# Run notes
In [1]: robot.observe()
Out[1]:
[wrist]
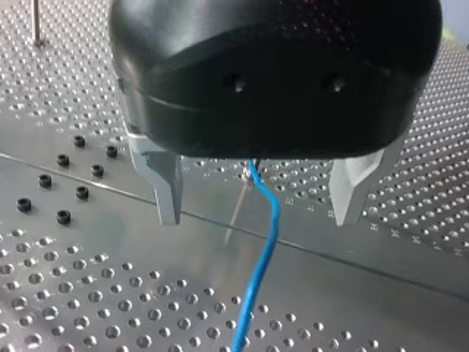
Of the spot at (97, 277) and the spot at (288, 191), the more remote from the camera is the spot at (288, 191).
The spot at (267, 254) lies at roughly 34.7 cm from the camera.
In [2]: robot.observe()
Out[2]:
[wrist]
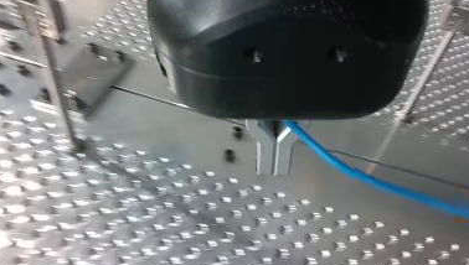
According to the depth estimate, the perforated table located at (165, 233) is 26.7 cm from the camera.
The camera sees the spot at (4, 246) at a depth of 24.7 cm.
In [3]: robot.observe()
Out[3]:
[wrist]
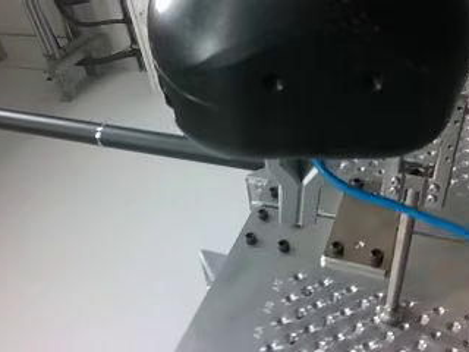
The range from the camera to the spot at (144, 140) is 56.9 cm.
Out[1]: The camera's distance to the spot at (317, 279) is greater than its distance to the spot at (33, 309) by 7.6 cm.
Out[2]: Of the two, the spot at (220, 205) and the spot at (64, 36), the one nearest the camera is the spot at (220, 205).
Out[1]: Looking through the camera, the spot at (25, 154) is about 37.1 cm away.
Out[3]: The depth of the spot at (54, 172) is 171.8 cm.
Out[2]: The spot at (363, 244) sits 27.9 cm from the camera.
